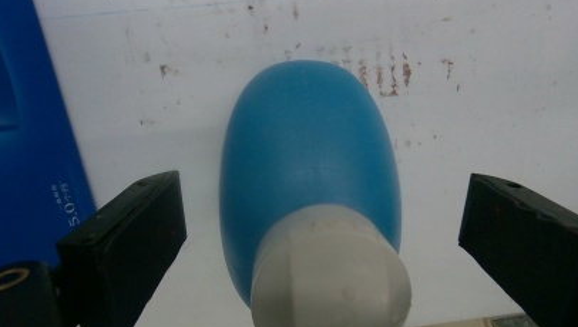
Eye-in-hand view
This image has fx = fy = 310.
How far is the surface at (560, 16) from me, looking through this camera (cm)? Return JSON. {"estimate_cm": 24.8}
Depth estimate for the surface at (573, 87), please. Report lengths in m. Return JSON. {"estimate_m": 0.264}
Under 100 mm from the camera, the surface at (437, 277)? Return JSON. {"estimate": false}
